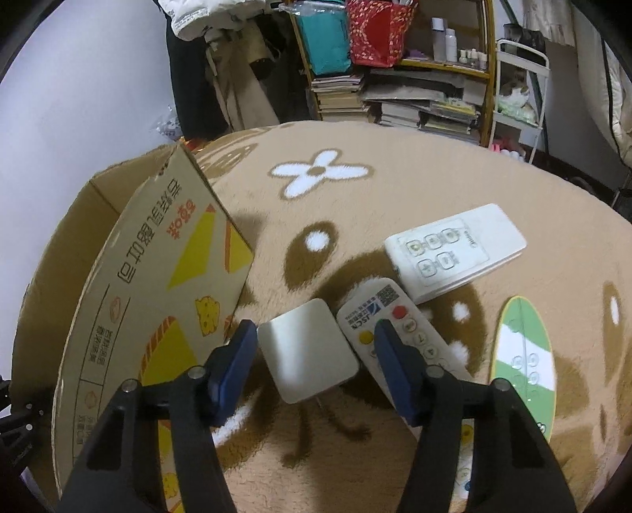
> Assess if pixel (365, 132) is at a larger distance from the camera than pixel (335, 463).
Options: Yes | No
Yes
> Assess if pixel (455, 228) is at a larger distance from the camera than pixel (410, 114).
Options: No | Yes
No
> dist pixel (365, 132) to pixel (335, 463)?
Options: 2.9 in | 29.5 in | 13.6 in | 6.2 in
13.6 in
> How far does pixel (243, 150) lie from the point of view of this shot?
Options: 26.4 in | 13.3 in
13.3 in
> From the camera, how far is pixel (129, 205)?
Options: 3.0 in | 1.8 in
3.0 in
> How much distance lies between pixel (326, 250) and pixel (129, 205), point to point?
Options: 7.5 in | 10.9 in | 3.6 in | 5.2 in
5.2 in
> From the viewpoint of this shot, is pixel (326, 250) under 9.5 in away?
Options: No | Yes
Yes
